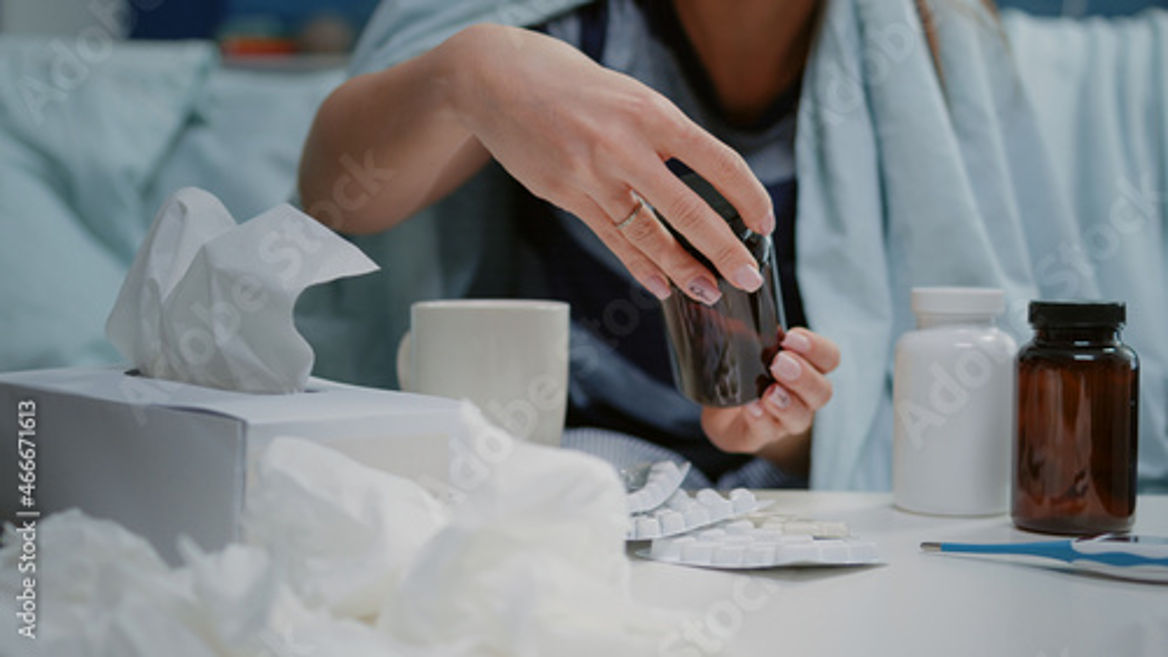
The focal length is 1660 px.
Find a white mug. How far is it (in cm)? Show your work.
Position in the image: (494, 361)
Edges: (409, 330), (566, 389)
Apparent span = √((566 - 409)² + (389 - 330)²) = 168 px
Real span ≈ 8.5 cm
Depth = focal length × real span / apparent span = 1660 × 8.5 / 168 = 84.0 cm
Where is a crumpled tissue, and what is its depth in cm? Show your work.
Position in the image: (225, 295)
Edges: (108, 337), (356, 249)
Apparent span = √((356 - 108)² + (337 - 249)²) = 263 px
Real span ≈ 11.0 cm
Depth = focal length × real span / apparent span = 1660 × 11.0 / 263 = 69.4 cm
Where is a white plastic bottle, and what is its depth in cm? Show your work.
Position in the image: (954, 405)
Edges: (949, 513), (958, 288)
Apparent span = √((958 - 949)² + (513 - 288)²) = 225 px
Real span ≈ 11.3 cm
Depth = focal length × real span / apparent span = 1660 × 11.3 / 225 = 83.4 cm
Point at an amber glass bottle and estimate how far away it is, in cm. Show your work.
Position in the image: (1075, 422)
Edges: (1073, 531), (1078, 302)
Apparent span = √((1078 - 1073)² + (531 - 302)²) = 229 px
Real span ≈ 10.8 cm
Depth = focal length × real span / apparent span = 1660 × 10.8 / 229 = 78.3 cm
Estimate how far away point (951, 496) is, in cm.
84.0
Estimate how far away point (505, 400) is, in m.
0.845
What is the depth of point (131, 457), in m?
0.659
